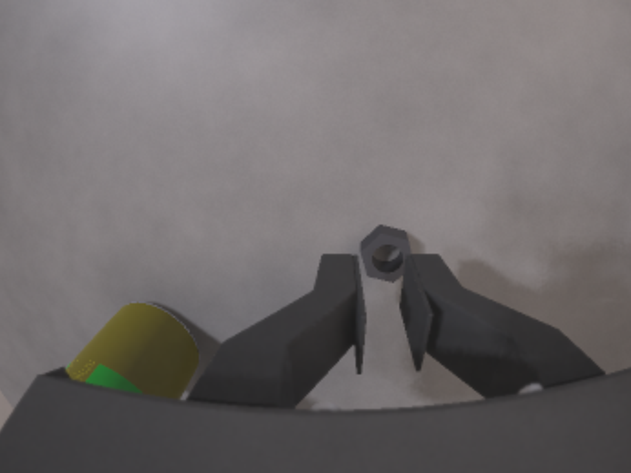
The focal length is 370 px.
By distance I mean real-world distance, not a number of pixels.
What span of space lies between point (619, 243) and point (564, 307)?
1.68 inches

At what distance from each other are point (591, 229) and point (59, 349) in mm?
328

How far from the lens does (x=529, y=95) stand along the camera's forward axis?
4.68 inches

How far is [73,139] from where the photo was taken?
0.484 ft

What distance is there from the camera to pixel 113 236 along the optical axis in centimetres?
16.5

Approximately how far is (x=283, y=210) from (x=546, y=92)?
0.387 ft

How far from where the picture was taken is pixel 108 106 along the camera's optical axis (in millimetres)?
140

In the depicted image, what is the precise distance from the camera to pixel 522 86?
11.8cm

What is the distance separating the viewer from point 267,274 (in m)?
0.162

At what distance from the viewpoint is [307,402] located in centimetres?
19.2

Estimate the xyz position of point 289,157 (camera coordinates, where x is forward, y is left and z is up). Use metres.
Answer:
(0.140, 0.010, 0.030)

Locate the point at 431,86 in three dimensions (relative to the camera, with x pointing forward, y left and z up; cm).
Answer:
(12.3, -4.3, 5.5)

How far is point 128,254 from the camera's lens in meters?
0.168
